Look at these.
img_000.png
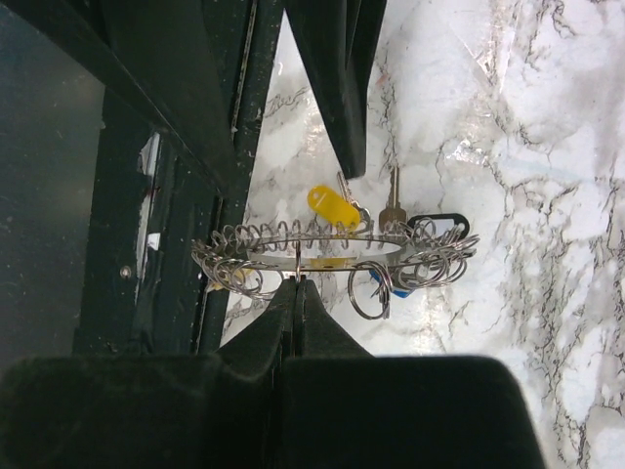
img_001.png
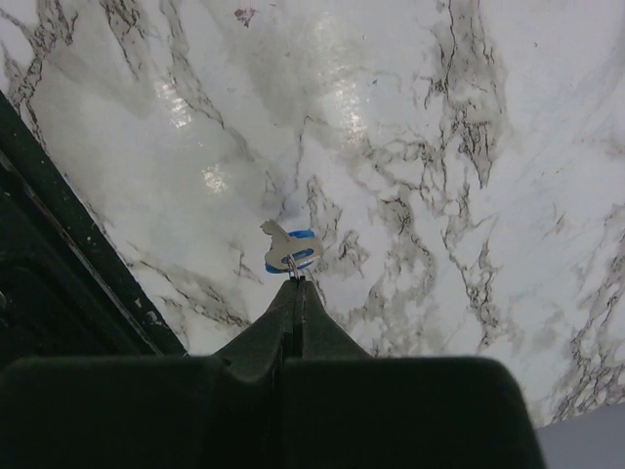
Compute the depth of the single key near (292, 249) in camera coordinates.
about 15.2cm
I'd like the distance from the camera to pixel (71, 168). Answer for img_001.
about 18.2cm
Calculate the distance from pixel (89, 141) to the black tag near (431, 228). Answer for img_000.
about 31.9cm
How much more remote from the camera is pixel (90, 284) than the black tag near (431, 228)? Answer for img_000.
about 7.0cm
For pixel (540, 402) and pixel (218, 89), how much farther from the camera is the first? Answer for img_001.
about 17.9cm
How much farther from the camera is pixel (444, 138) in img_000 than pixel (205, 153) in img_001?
10.5cm
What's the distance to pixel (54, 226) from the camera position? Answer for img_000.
about 37.5cm
